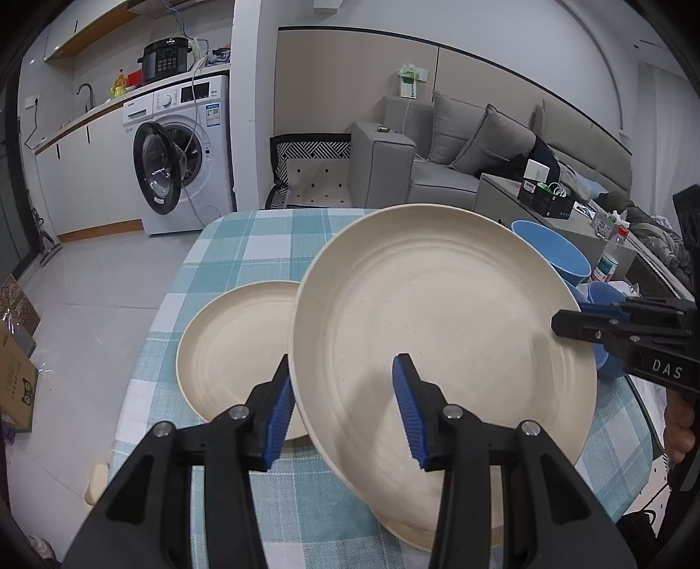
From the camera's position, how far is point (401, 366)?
0.11 m

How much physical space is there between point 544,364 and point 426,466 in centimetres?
12.9

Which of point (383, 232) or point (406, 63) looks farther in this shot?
point (406, 63)

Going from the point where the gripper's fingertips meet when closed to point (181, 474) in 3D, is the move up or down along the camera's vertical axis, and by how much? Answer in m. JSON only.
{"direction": "down", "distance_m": 0.019}

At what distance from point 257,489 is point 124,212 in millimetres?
1891

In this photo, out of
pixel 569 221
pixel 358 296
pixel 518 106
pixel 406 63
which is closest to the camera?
pixel 358 296

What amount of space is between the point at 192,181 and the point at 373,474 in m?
1.46

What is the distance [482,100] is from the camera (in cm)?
139.4

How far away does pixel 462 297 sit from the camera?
161mm

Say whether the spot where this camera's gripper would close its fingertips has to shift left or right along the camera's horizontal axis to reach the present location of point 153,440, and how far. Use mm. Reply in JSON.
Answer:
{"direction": "left", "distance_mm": 57}

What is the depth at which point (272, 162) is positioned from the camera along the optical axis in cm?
156.4

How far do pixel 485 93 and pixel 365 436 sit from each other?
216.8cm

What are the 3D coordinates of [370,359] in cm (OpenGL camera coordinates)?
(1.2, -3.6, -13.7)

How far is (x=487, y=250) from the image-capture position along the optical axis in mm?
178

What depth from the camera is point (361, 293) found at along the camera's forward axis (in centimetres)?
15.4

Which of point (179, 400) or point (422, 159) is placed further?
point (422, 159)

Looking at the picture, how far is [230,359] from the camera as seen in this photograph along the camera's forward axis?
25.7cm

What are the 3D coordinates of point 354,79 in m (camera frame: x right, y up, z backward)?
(0.039, 1.341, -1.313)

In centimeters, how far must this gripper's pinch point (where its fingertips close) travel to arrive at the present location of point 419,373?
4.0

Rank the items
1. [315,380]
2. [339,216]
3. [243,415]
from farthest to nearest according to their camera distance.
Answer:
[339,216] > [315,380] > [243,415]

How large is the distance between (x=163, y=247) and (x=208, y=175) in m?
0.47

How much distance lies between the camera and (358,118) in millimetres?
1504

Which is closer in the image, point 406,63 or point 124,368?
point 124,368

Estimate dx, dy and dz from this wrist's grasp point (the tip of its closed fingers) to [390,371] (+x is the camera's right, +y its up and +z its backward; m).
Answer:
(0.022, -0.008, -0.006)

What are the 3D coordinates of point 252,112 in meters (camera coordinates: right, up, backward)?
(-0.450, 0.836, -0.996)

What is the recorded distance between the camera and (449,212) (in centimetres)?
17.4

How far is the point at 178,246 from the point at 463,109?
180.7 cm
